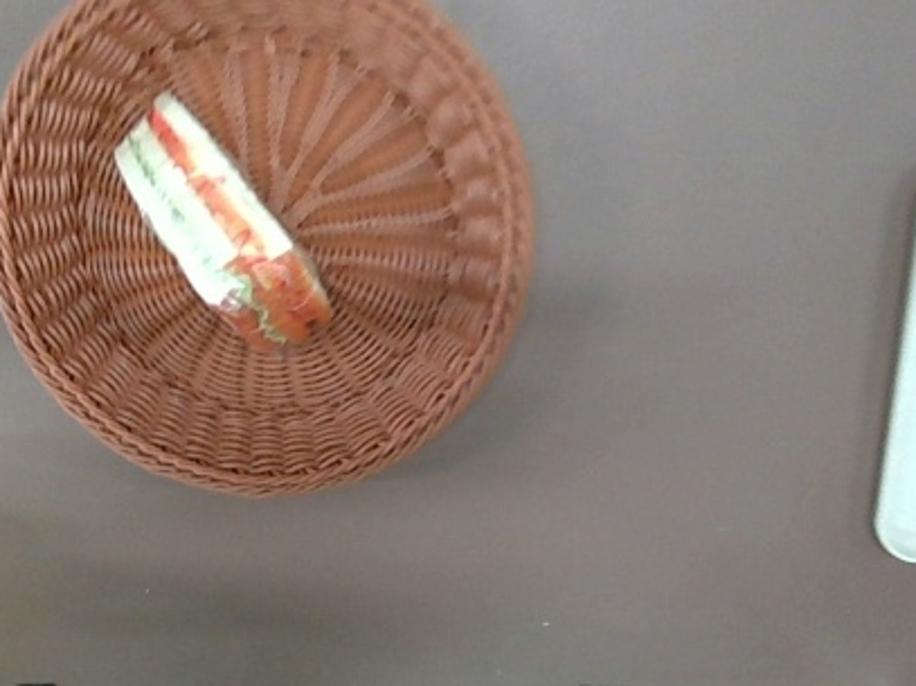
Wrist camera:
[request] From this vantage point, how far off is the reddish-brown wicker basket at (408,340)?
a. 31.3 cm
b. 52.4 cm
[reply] b
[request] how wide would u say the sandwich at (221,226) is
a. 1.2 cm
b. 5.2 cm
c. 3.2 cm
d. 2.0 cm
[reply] b
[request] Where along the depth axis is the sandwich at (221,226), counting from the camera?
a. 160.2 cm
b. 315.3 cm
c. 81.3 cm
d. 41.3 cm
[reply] d
